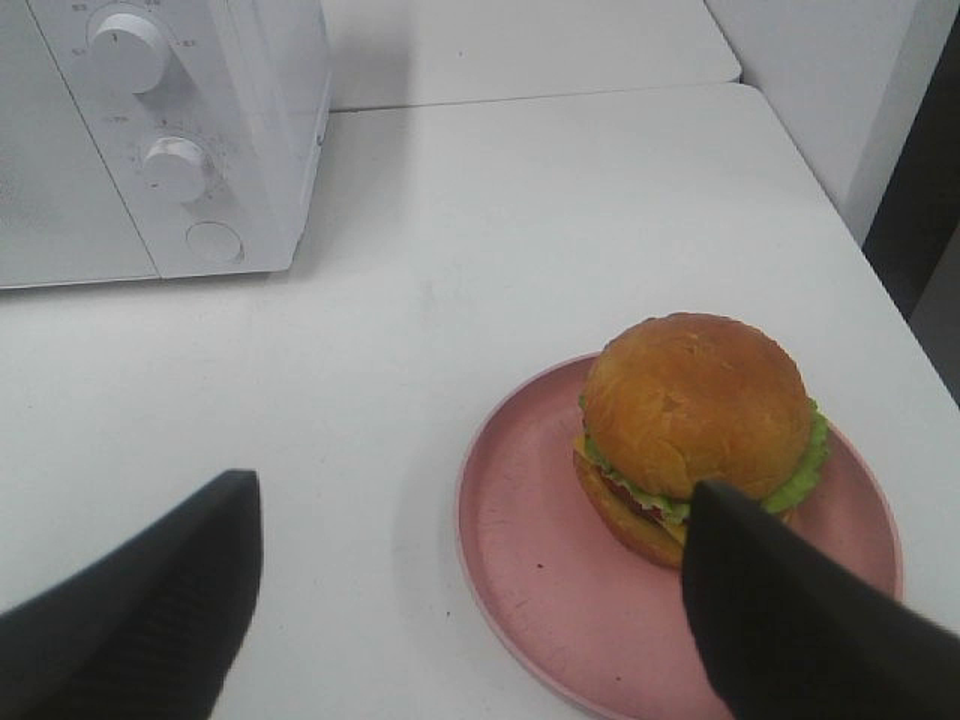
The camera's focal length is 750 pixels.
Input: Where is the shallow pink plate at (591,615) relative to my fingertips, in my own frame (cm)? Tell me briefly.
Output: Looks like 5.6 centimetres right, 17.9 centimetres down and 18.2 centimetres forward.
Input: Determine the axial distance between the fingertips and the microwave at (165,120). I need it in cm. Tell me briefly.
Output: Still 35.1 centimetres.
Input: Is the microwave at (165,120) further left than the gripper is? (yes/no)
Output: yes
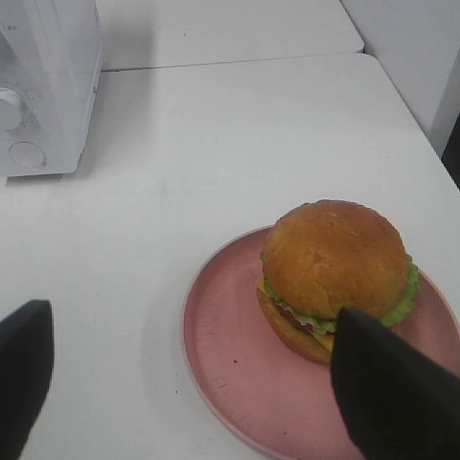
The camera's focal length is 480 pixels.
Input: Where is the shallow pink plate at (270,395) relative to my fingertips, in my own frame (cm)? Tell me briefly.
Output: Looks like 5.7 centimetres right, 18.0 centimetres down and 18.1 centimetres forward.
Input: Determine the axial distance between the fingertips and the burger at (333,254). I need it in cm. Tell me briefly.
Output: Still 18.8 centimetres.
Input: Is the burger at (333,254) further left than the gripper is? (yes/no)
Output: no
